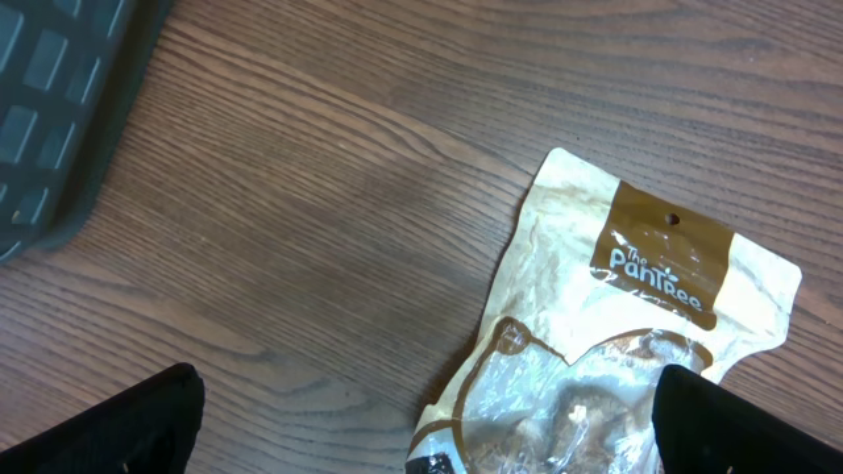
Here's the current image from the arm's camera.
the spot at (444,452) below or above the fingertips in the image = below
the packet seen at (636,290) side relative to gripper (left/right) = right
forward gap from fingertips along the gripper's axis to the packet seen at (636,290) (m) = 0.114
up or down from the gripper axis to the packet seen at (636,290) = down
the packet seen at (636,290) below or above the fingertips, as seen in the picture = above
